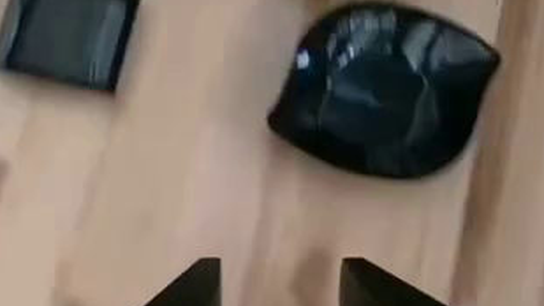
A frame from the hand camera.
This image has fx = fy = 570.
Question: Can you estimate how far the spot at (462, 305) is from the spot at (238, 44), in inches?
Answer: Roughly 6.6 inches

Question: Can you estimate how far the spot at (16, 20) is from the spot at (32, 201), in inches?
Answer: Roughly 3.5 inches

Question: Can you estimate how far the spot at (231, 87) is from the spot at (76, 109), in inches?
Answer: Roughly 3.1 inches

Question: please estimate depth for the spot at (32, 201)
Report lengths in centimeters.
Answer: Roughly 26.8 centimeters

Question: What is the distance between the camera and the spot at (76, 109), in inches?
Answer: Roughly 11.0 inches

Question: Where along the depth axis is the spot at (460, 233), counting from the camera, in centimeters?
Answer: Roughly 28.1 centimeters

